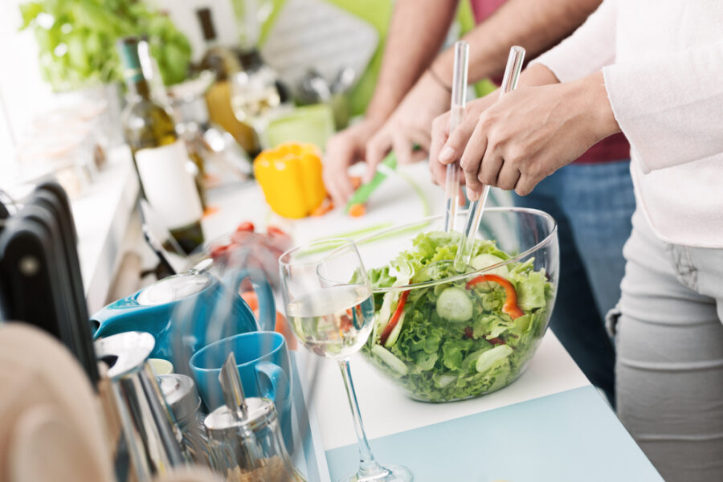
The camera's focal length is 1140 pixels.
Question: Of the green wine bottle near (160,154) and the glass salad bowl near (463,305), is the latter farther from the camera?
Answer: No

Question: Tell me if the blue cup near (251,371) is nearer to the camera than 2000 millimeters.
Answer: Yes

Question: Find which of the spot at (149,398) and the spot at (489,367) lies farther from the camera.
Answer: spot at (489,367)

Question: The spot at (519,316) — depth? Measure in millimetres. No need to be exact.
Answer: 1037

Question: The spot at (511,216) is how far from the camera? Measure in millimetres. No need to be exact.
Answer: 1185

